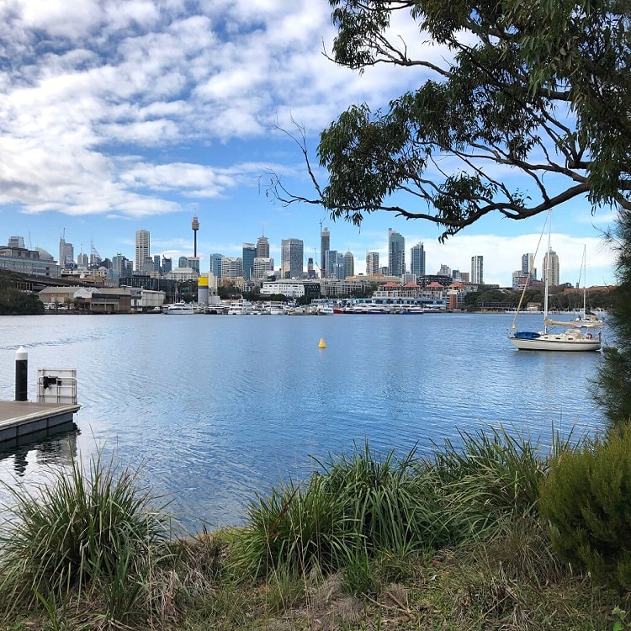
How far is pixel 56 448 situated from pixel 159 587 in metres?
13.2

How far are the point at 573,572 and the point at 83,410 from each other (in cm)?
2197

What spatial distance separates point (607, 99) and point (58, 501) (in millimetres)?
6760

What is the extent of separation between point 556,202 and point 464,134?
213 centimetres

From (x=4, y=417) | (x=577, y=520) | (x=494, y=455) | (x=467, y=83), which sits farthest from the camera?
(x=4, y=417)

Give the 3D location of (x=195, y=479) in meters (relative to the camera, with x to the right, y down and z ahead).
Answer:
(-2.84, 3.89, 13.59)

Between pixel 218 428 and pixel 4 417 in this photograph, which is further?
pixel 218 428

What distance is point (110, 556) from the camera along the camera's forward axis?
5020 millimetres

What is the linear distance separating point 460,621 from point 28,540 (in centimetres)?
380

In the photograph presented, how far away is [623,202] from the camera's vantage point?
6359 mm

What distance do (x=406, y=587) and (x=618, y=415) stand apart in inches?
223

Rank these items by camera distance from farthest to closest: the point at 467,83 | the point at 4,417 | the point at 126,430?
the point at 126,430
the point at 4,417
the point at 467,83

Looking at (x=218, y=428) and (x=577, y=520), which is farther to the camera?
(x=218, y=428)

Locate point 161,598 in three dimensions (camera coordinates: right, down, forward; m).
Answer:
(-1.21, 2.23, 4.53)

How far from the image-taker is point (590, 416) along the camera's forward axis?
870 inches

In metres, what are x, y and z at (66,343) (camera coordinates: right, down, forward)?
(-25.67, 2.90, 59.09)

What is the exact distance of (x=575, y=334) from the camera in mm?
53344

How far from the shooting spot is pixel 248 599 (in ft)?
15.6

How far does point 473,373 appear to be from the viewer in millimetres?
36688

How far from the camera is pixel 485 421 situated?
20891 mm

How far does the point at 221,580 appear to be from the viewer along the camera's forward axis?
516 cm

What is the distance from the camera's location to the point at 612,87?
20.4 feet

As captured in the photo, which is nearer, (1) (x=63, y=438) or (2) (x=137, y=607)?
(2) (x=137, y=607)
